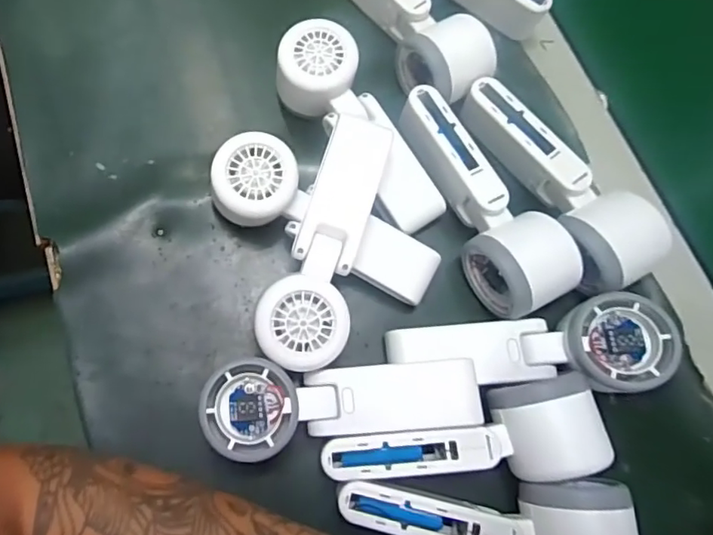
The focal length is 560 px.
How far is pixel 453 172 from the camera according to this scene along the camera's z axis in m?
0.395

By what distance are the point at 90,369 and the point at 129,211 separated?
114 mm

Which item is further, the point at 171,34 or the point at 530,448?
the point at 171,34

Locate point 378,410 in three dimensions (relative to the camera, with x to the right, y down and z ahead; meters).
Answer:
(0.010, 0.084, 0.350)

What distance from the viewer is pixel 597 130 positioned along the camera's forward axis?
1.538ft

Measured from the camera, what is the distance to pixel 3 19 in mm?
411

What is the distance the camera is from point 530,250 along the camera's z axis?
38.9cm

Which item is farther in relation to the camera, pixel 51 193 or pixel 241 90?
pixel 241 90

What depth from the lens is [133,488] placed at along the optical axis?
0.296 meters

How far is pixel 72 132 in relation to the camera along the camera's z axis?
0.398 meters

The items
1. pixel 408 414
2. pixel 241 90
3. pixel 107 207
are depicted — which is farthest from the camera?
pixel 241 90

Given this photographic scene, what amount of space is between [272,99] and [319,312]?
190 millimetres

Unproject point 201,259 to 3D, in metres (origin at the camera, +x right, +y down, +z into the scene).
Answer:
(-0.112, -0.006, 0.393)

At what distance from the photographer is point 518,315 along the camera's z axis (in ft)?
1.248

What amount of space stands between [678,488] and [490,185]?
0.226 m

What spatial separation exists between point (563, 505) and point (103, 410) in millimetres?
281

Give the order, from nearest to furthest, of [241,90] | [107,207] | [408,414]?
[408,414], [107,207], [241,90]

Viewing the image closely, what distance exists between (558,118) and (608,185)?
62 millimetres

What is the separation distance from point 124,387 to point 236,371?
0.087 m

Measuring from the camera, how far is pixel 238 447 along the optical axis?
322 mm

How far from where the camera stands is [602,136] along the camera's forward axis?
0.466 m

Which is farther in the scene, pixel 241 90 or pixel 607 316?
pixel 241 90

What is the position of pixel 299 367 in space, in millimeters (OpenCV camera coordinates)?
(-36, 58, 339)
